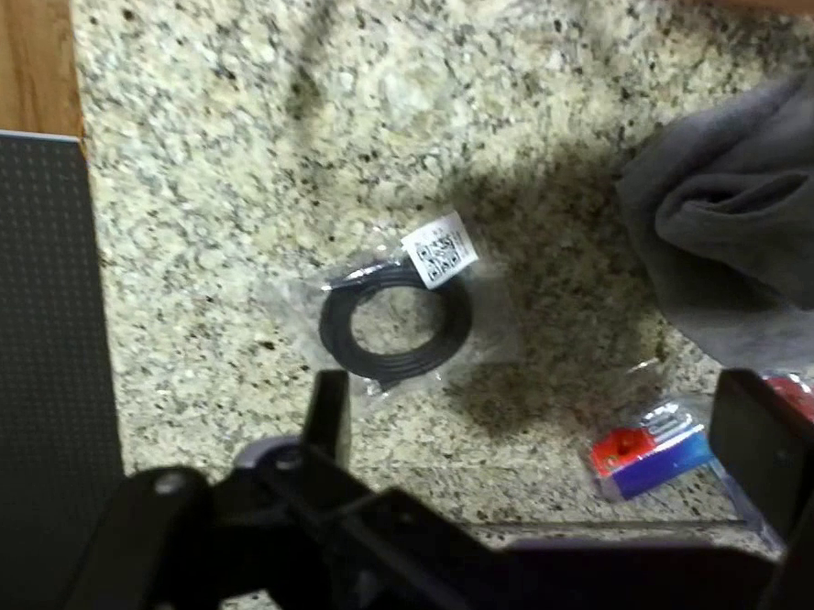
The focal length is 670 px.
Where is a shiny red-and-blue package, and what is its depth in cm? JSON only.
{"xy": [654, 458], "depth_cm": 68.6}
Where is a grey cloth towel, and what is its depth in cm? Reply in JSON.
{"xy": [744, 229], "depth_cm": 44.6}
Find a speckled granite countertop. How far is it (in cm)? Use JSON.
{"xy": [214, 164], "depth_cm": 48.9}
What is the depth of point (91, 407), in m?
1.71
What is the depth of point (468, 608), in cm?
7.4
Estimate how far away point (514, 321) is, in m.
0.61
